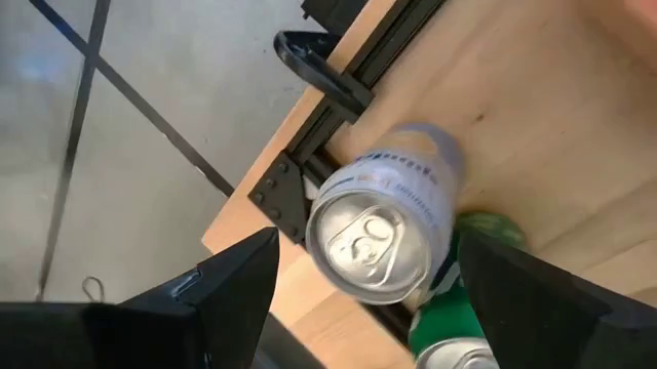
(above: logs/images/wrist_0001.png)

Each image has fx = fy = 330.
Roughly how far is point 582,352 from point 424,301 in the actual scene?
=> 11.5 centimetres.
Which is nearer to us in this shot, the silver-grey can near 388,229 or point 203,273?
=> Point 203,273.
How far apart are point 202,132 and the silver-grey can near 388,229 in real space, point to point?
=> 143.3 centimetres.
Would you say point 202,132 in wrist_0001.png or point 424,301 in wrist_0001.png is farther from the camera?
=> Point 202,132 in wrist_0001.png.
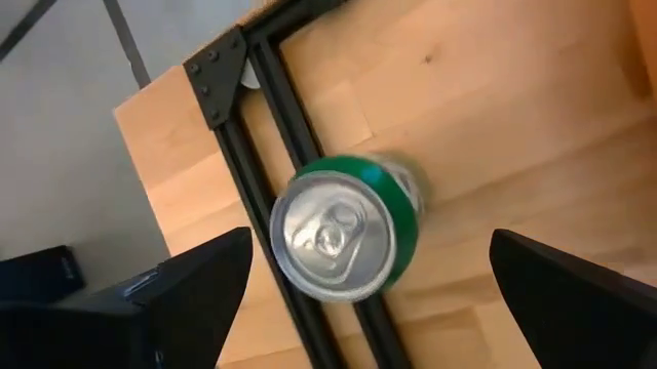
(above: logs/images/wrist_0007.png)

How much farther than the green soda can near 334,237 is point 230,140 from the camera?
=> 13.9 centimetres.
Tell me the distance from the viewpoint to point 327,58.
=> 25.0 centimetres.
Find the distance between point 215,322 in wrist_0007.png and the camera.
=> 8.3 centimetres.
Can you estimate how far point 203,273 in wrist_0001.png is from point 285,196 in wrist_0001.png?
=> 19.8 centimetres.
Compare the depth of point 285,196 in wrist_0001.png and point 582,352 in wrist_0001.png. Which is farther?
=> Point 285,196 in wrist_0001.png.
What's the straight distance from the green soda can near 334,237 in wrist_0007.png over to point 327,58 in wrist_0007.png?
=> 16.4 centimetres.
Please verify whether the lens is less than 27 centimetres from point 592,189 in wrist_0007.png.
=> Yes.
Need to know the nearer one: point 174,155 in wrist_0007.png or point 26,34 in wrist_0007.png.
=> Point 174,155 in wrist_0007.png.
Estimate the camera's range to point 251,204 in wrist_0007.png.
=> 27.1 centimetres.
